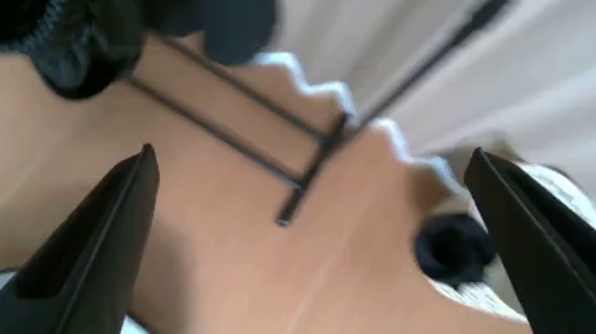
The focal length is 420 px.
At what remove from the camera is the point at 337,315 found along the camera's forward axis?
3.912 ft

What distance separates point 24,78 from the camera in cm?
115.2

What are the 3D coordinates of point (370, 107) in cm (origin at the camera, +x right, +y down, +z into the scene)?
(20.1, -16.5, 119.2)

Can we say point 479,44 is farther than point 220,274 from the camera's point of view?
No

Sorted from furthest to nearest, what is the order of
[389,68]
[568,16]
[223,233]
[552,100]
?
[223,233] → [389,68] → [552,100] → [568,16]

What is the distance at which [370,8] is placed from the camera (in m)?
0.92

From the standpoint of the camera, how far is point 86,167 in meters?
1.14

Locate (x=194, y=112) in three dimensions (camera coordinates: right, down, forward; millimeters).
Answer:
(-302, -159, 1236)

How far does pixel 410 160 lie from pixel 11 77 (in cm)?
119.2

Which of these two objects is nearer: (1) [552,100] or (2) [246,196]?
(1) [552,100]

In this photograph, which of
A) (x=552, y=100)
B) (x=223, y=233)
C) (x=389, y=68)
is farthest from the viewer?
(x=223, y=233)

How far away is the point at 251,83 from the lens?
1.29m

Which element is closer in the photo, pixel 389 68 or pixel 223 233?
pixel 389 68

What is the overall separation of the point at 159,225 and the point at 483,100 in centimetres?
86.7

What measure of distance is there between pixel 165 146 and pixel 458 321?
1.01 meters

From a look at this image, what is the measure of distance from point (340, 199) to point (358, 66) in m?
0.39

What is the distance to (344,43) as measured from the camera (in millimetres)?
1055

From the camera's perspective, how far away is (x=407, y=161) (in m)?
1.36

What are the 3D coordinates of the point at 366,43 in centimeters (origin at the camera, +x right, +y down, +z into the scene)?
(17.0, -30.6, 107.1)

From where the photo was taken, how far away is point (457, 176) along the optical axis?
1.34m

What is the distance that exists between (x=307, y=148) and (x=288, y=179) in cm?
11.9

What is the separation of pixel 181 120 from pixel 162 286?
471mm

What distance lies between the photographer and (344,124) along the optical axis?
1.31 m
